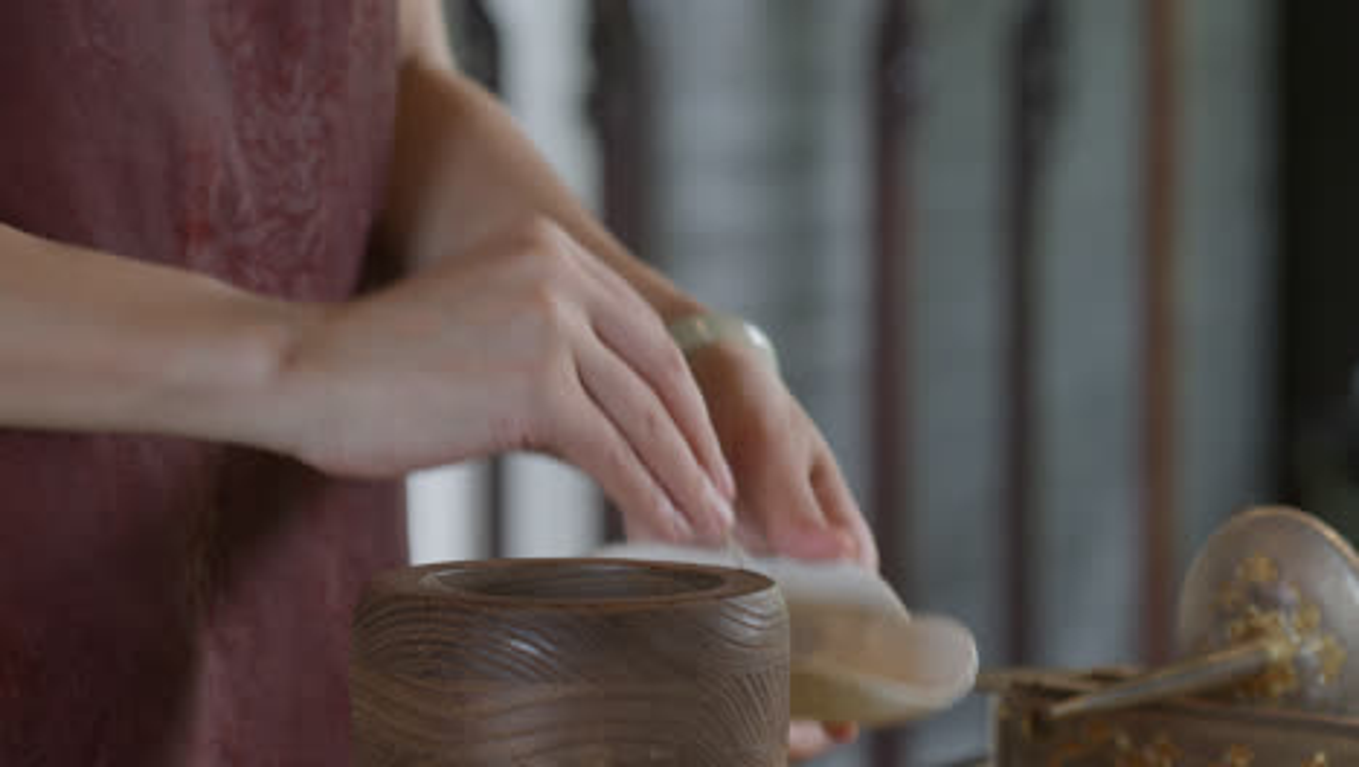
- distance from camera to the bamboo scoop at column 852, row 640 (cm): 88
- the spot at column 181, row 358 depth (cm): 75
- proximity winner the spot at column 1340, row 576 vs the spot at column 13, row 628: spot at column 13, row 628
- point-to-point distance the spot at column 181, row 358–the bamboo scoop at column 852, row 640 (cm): 27
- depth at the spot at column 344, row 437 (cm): 76
